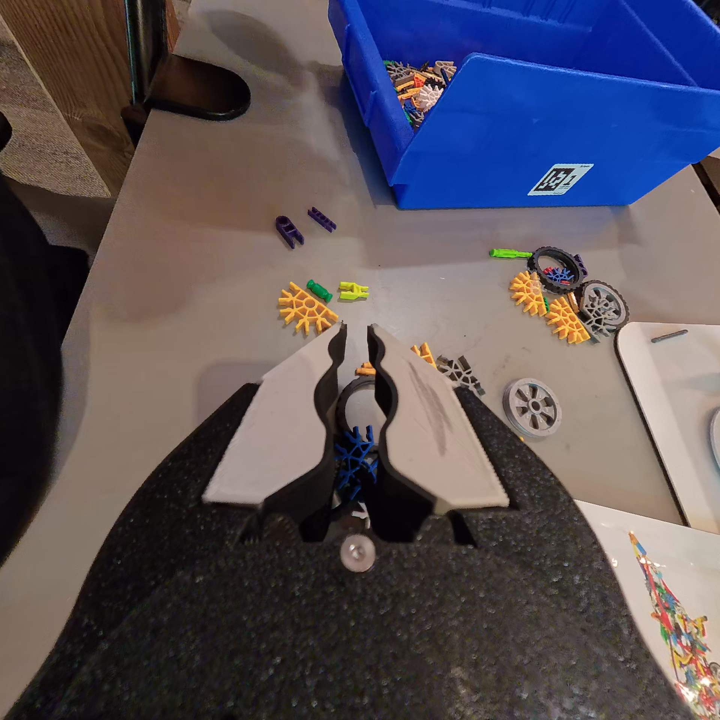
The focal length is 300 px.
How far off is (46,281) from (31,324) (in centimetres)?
3.4

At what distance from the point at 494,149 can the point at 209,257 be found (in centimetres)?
20.1

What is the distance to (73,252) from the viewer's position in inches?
9.11

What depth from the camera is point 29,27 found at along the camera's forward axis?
0.407 meters

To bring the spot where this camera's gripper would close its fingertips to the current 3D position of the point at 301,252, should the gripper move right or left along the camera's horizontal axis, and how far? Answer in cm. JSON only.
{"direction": "left", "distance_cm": 4.1}

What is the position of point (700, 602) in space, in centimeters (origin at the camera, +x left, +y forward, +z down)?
(-19.6, 17.4, 14.0)

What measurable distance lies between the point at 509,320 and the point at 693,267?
23.7 cm

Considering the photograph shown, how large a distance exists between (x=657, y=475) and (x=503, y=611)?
24.4cm

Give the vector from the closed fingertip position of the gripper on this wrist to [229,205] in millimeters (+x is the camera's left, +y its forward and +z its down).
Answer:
(91, 57, -92)

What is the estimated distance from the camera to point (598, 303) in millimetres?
241

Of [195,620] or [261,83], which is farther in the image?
[261,83]

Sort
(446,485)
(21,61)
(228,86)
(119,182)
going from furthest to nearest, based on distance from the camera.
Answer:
(21,61)
(119,182)
(228,86)
(446,485)

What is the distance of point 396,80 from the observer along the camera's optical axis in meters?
0.289

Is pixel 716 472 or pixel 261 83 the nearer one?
pixel 716 472

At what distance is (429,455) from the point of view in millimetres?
73

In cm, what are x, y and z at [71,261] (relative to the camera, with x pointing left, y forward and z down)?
(19.4, 20.3, -6.6)

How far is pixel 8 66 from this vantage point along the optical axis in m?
1.103

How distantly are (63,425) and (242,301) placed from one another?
4.13 inches

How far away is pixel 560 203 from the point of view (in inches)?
11.16

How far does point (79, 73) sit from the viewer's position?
454 millimetres

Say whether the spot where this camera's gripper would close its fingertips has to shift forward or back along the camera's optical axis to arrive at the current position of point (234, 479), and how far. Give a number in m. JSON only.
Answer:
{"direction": "back", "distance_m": 0.085}

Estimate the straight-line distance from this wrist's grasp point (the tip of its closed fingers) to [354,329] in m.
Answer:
0.044

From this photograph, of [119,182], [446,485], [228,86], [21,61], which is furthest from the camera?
[21,61]

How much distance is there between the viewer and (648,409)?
0.219 metres

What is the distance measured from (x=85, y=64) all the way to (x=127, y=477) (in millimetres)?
647

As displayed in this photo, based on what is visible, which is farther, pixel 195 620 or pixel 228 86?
pixel 228 86

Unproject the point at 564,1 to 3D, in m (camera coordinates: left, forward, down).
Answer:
(-0.202, 0.298, -0.353)
